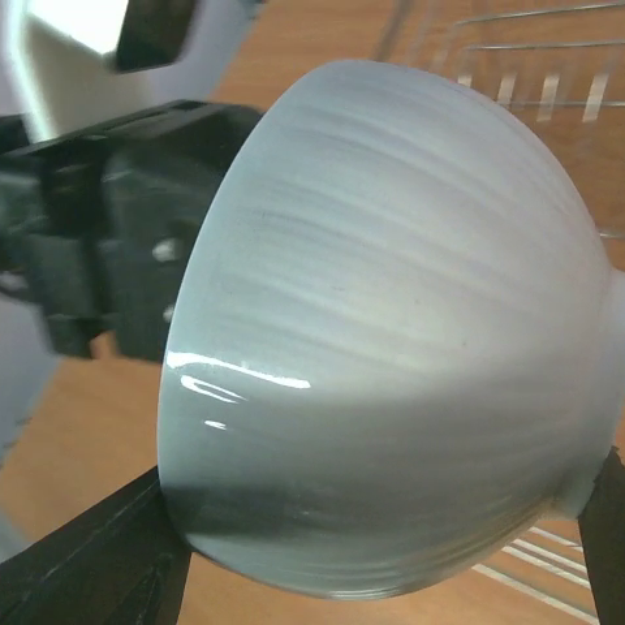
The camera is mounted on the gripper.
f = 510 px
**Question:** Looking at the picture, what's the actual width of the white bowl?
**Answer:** 7.3 cm.

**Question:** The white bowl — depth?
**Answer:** 7.1 cm.

